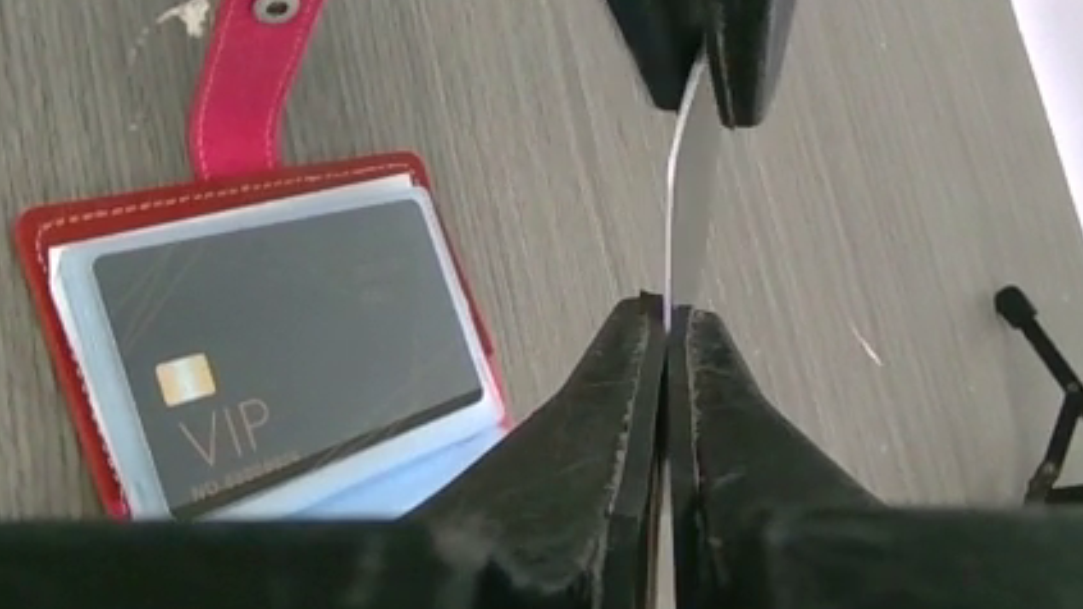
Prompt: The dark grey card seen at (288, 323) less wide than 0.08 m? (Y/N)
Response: Y

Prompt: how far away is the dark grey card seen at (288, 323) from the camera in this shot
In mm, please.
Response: 240 mm

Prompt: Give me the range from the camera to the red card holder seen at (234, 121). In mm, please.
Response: 247 mm

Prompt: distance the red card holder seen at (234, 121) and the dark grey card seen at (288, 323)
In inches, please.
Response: 1.9 in

